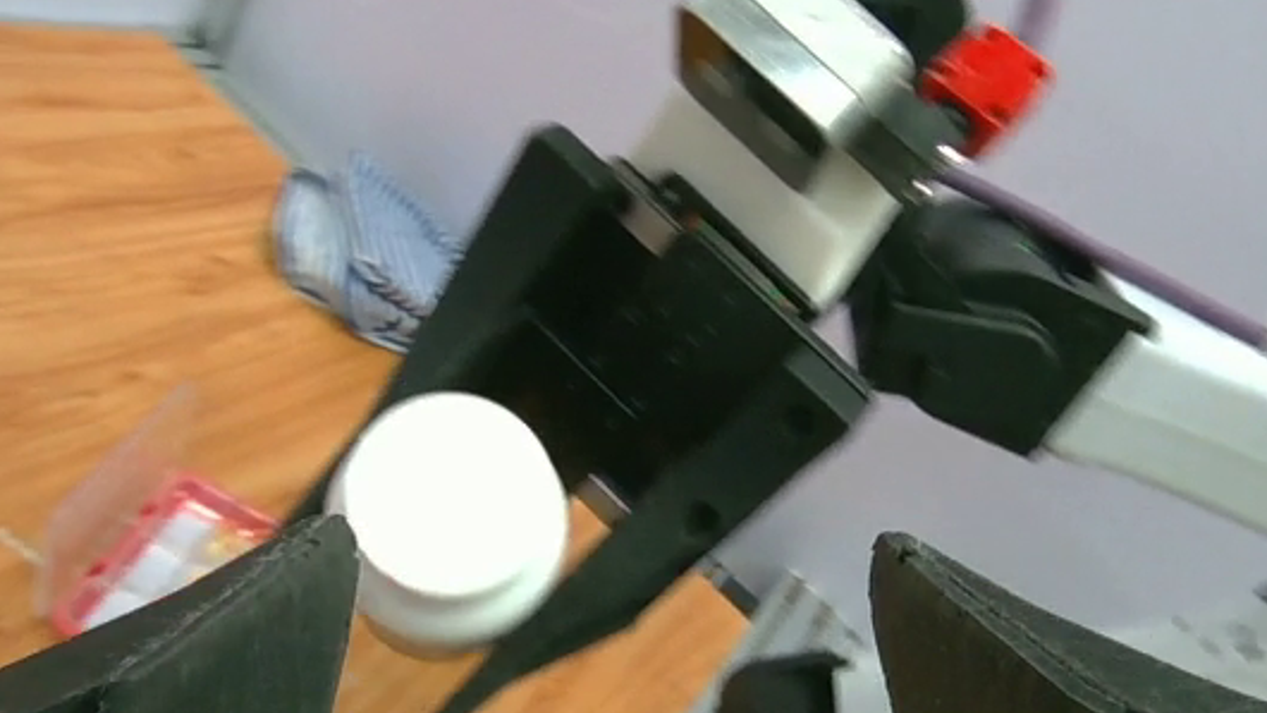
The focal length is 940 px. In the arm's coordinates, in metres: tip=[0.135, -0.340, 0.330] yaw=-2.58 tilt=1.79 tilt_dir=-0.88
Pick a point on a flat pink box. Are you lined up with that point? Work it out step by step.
Flat pink box: at (147, 544)
Going straight down, the gripper lands: below the picture
Offset right in the picture ≈ -0.084 m
Offset up in the picture ≈ 0.227 m
Picture right, in the arm's axes = (cos(yaw), sin(yaw)) = (cos(-2.58), sin(-2.58)) = (-0.846, -0.533)
Picture up, in the arm's axes = (-sin(yaw), cos(yaw)) = (0.533, -0.846)
Move = offset right * picture right + offset up * picture up = -0.084 * (-0.846, -0.533) + 0.227 * (0.533, -0.846) = (0.192, -0.147) m
New position = tip + move = (0.135, -0.340) + (0.192, -0.147) = (0.327, -0.487) m
Length of the move = sqrt(0.192^2 + (-0.147)^2) = 0.242 m
Lined up (within 0.02 m)? 0.242 >= 0.02, so no
